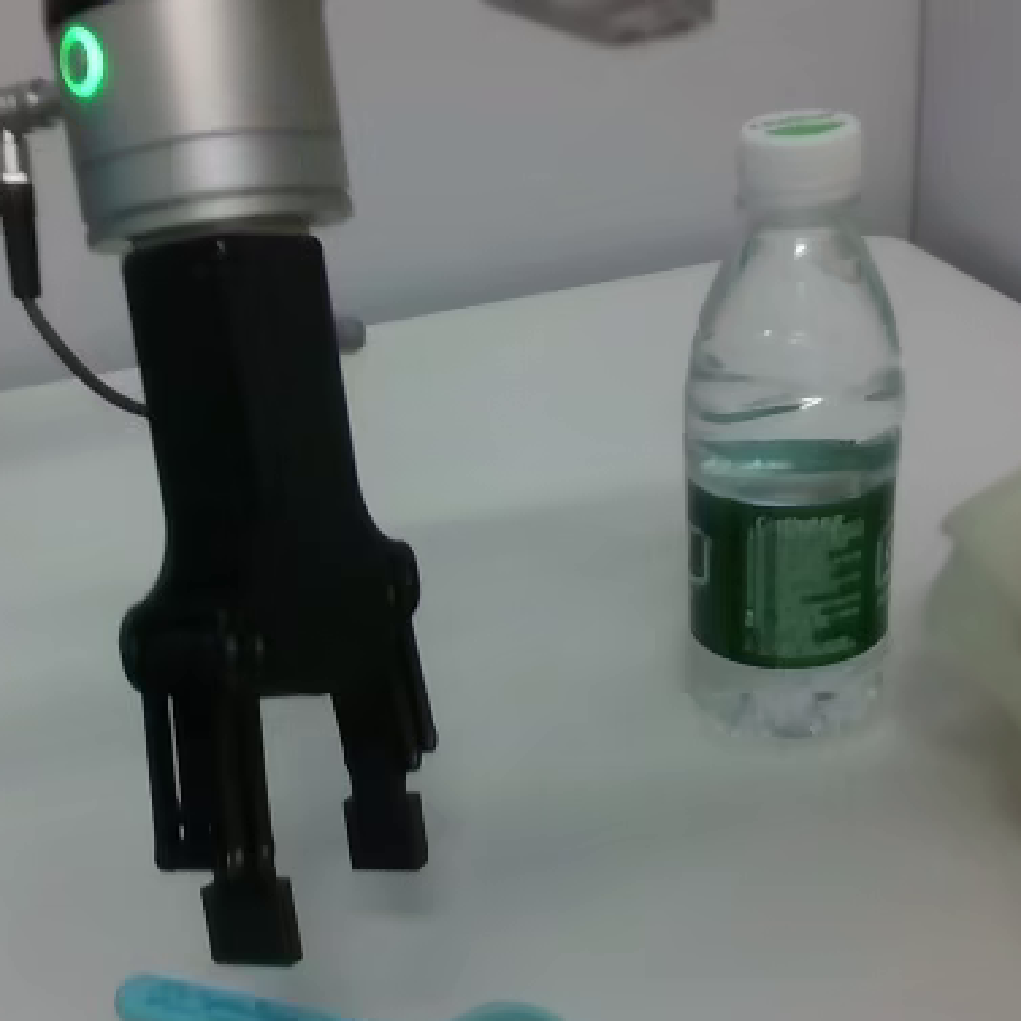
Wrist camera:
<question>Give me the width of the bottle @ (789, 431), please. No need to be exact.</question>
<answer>approx. 6 centimetres</answer>
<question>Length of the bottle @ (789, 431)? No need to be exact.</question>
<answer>approx. 18 centimetres</answer>
